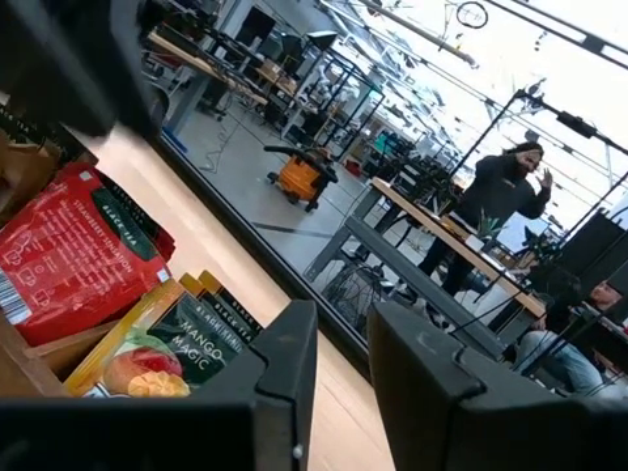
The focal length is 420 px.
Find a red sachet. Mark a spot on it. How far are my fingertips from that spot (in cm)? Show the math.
Where the fingertips would meet: pixel (342, 309), depth ≈ 10.9 cm
Red sachet: pixel (69, 263), depth ≈ 18.2 cm
Ahead = object depth - fingertip depth = 18.2 - 10.9 = 7.3 cm
Right of the fingertips ≈ -11.1 cm
Down from the fingertips ≈ -0.7 cm
Straight-line distance = √(ahead² + right² + down²) = √(7.3² + (-11.1)² + (-0.7)²) = 13.3 cm
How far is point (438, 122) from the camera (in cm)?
393.8
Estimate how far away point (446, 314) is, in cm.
242.7
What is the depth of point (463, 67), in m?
3.839
